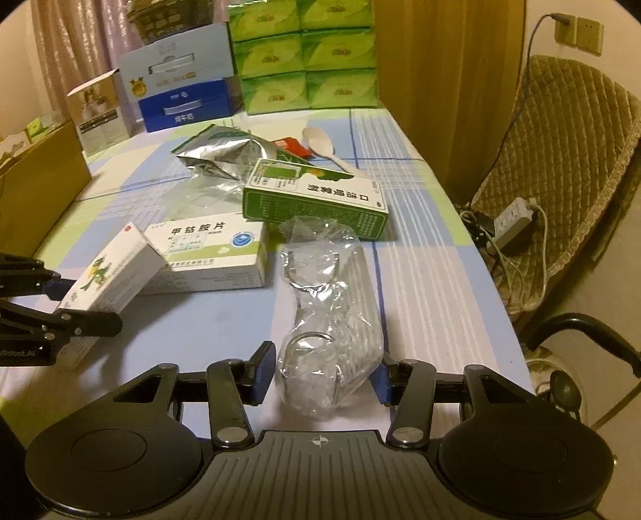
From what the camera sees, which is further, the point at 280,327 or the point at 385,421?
the point at 280,327

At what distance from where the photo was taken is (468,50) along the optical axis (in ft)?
1.846

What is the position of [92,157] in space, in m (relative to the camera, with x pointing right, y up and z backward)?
(-0.559, 0.292, -0.534)

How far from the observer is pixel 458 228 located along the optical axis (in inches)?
10.05

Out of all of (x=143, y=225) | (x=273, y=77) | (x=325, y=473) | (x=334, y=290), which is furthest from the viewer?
(x=273, y=77)

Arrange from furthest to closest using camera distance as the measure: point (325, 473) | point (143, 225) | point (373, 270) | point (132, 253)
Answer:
point (143, 225) → point (373, 270) → point (132, 253) → point (325, 473)

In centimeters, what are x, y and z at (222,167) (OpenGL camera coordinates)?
(-10.7, 12.0, -30.2)

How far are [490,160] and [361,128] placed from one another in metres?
0.633

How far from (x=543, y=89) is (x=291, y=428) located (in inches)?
32.54

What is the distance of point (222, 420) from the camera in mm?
62

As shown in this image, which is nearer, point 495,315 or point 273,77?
point 495,315

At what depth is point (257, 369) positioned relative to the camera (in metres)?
0.099

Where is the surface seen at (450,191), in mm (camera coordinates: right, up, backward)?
(437, 286, -908)

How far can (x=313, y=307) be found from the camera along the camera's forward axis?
0.433 feet

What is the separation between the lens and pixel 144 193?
357 millimetres

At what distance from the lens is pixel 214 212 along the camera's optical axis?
30.2 cm

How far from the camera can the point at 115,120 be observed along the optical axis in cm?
51.6

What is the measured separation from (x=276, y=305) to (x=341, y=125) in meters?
0.367

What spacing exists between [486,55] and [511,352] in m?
0.849

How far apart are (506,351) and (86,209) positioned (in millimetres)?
546

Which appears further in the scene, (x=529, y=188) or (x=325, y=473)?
(x=529, y=188)

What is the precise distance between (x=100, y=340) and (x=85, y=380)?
0.037 metres

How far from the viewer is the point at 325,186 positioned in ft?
0.769
